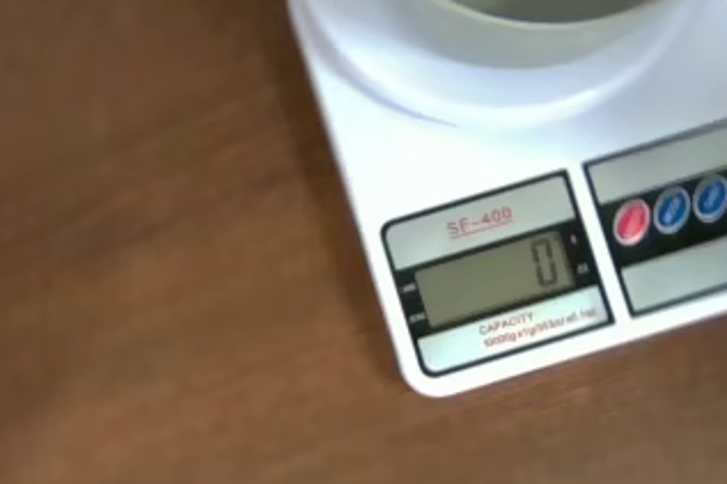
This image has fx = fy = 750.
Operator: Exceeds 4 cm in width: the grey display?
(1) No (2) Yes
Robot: 1
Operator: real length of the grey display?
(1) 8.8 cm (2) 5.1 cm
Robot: 2
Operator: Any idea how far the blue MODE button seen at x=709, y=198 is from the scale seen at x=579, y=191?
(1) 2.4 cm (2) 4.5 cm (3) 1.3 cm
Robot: 2
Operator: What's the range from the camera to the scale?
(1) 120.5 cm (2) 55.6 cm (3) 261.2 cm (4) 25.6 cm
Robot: 4
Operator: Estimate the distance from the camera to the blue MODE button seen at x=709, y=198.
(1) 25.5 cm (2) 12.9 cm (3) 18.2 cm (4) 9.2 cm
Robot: 1
